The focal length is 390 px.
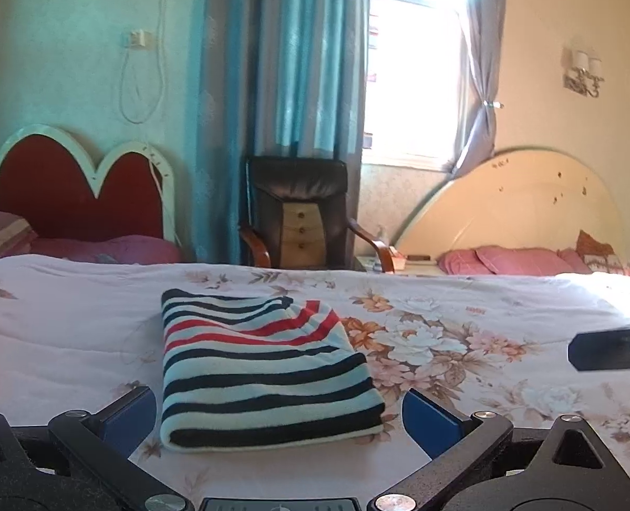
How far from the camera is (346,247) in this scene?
1794 mm

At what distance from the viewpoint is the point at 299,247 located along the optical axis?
169.3cm

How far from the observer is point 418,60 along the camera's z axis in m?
1.850

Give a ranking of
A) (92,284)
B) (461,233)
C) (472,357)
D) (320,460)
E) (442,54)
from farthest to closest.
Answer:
(461,233) > (442,54) > (92,284) > (472,357) > (320,460)

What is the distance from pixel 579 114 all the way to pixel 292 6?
6.045 ft

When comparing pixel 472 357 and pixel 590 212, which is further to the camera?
pixel 590 212

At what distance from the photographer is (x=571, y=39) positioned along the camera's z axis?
1.849 m

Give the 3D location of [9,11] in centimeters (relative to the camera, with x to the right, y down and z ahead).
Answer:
(-155.7, -138.5, 131.8)

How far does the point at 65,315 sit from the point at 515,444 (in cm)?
60.3

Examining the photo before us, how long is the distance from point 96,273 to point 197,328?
1.149ft

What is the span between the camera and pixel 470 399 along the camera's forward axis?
0.430 m

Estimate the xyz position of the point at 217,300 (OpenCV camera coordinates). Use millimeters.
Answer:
(-140, 64, 557)

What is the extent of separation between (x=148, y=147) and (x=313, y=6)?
3.330ft

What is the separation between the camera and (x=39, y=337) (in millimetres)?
441

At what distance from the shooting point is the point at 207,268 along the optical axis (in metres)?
0.733

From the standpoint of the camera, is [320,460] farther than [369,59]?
No

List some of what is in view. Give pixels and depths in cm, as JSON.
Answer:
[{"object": "pink floral quilt", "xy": [18, 343], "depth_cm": 41.6}, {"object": "red scalloped headboard", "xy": [70, 191], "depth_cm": 162.8}, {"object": "cream rounded headboard", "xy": [517, 206], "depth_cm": 209.2}, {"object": "black armchair", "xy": [296, 212], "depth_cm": 167.5}, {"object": "striped garment", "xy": [265, 369], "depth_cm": 39.3}]

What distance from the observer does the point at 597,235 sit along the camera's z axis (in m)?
2.263
